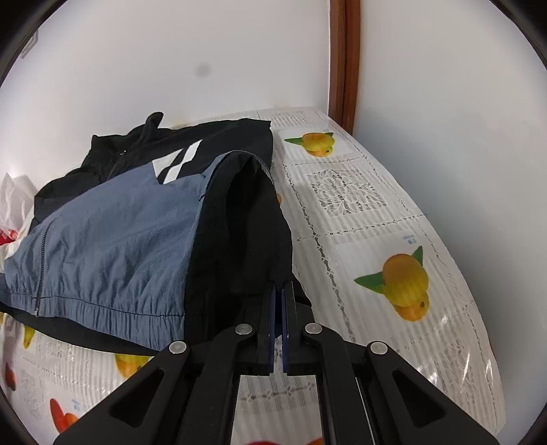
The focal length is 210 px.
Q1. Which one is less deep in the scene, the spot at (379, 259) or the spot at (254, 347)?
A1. That's the spot at (254, 347).

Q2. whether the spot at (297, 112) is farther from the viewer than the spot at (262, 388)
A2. Yes.

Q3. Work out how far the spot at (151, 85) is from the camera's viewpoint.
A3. About 323 millimeters.

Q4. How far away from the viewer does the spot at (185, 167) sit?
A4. Estimated at 269 millimeters.

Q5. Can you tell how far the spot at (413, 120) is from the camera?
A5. 276 millimeters or so.

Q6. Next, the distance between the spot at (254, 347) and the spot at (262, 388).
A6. That's roughly 92 millimeters.

